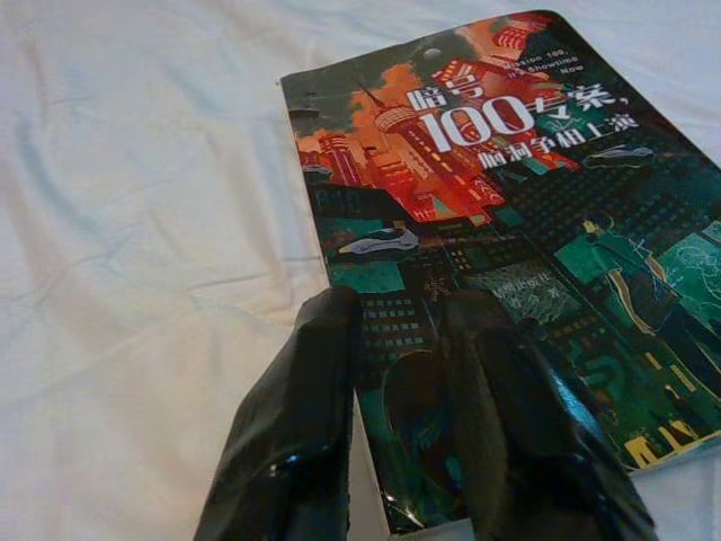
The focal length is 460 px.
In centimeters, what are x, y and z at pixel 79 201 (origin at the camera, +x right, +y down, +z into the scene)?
(-13.3, -3.3, 21.3)

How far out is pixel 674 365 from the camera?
11.0cm

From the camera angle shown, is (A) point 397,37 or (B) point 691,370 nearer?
(B) point 691,370

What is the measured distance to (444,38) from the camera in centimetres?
21.0

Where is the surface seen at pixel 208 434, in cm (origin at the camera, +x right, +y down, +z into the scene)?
(-4.7, 4.9, 14.0)

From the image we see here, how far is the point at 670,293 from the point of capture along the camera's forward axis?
12.1 centimetres

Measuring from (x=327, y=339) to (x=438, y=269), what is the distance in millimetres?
67

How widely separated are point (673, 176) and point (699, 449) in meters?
0.083

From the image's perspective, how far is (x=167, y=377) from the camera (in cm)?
15.3

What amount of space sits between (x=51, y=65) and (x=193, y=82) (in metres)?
0.115

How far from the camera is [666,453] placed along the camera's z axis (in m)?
0.102

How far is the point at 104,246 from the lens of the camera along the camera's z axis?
193mm

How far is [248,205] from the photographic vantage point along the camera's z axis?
7.67 inches

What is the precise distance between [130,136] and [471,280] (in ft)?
0.673

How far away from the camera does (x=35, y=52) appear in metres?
0.321

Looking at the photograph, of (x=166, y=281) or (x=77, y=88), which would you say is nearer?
(x=166, y=281)

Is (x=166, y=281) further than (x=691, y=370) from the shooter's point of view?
Yes
